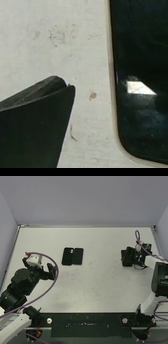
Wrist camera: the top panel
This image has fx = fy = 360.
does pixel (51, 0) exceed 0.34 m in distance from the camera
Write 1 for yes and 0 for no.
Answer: 0
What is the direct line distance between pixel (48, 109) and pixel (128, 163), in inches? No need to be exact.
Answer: About 3 in.
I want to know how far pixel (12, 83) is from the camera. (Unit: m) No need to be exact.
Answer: I'd say 0.23 m.
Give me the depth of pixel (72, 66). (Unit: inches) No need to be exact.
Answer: 8 in.
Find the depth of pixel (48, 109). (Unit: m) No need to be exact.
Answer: It's about 0.14 m away.
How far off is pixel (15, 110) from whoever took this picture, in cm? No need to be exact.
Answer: Somewhere near 11 cm.
